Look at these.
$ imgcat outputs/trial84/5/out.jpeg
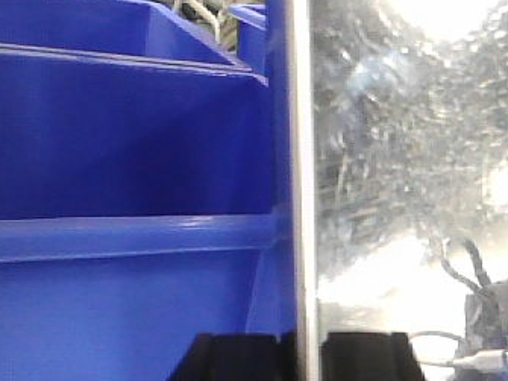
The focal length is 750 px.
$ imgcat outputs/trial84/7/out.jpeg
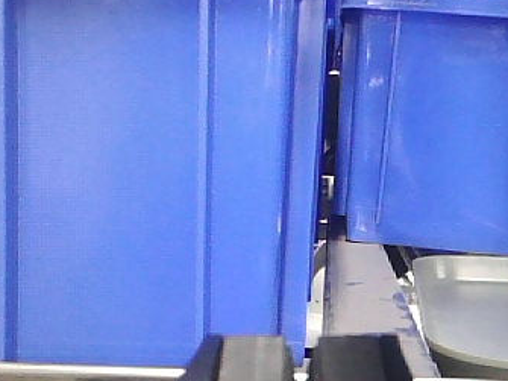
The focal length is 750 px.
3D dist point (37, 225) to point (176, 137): 6 centimetres
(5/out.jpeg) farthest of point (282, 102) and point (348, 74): point (348, 74)
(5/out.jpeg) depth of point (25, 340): 40 centimetres
